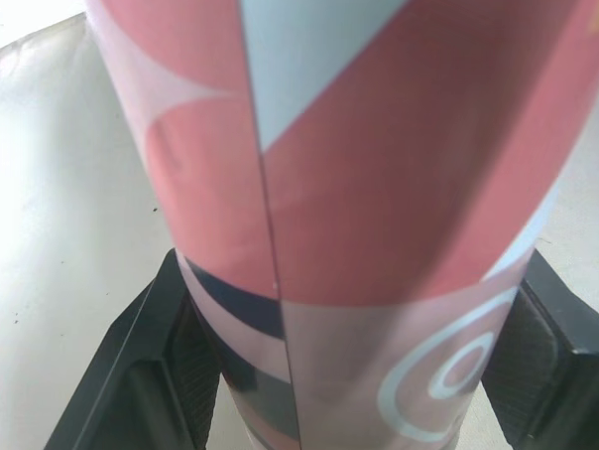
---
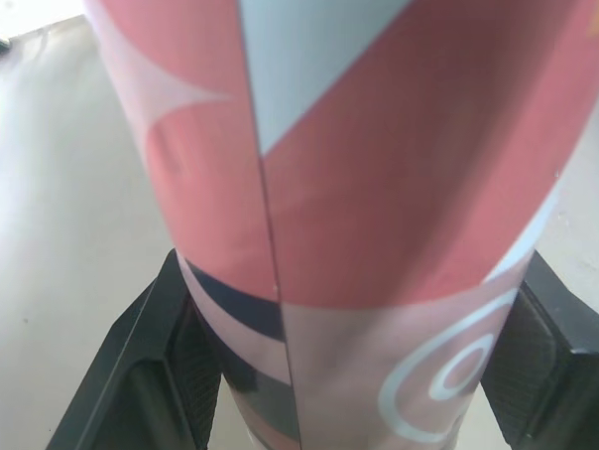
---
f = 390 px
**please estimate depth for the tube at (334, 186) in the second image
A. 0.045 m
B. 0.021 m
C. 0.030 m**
A

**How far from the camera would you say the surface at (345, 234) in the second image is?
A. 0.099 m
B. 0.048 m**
B

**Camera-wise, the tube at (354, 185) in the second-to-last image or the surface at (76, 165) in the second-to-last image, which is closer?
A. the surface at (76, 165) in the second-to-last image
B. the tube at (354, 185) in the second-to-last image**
B

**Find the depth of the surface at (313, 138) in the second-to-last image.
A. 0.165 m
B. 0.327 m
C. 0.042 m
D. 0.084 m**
C

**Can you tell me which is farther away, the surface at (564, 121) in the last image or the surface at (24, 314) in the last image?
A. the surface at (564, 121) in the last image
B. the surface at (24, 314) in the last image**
B

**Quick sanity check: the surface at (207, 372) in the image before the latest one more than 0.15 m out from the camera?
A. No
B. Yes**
A

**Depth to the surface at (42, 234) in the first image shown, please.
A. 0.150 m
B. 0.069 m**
A

